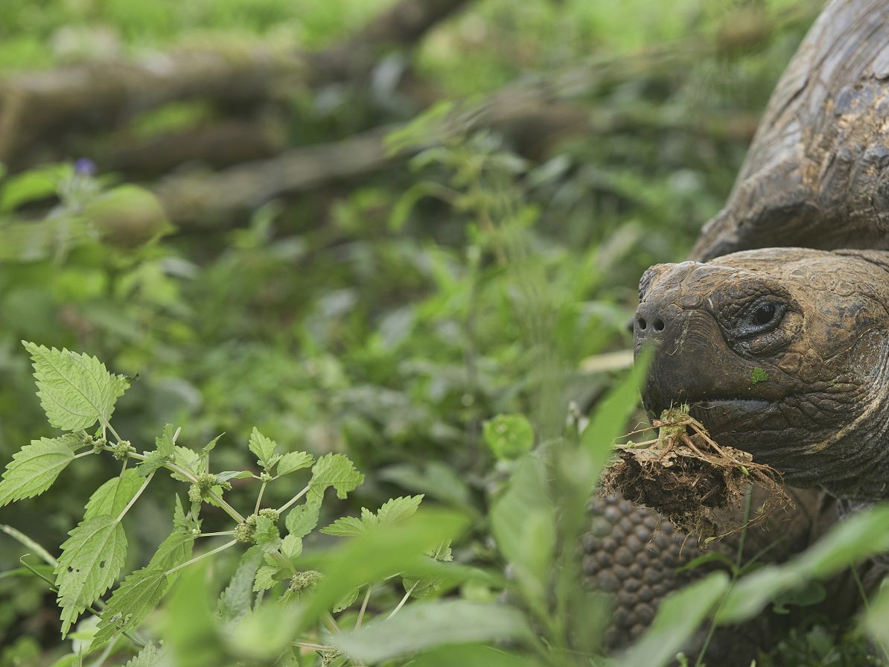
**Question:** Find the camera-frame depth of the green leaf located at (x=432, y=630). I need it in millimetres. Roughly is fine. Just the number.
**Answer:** 593

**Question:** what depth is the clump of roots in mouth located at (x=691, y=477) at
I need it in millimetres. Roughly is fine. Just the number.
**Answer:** 855

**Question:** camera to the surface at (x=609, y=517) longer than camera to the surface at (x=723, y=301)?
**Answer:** Yes.

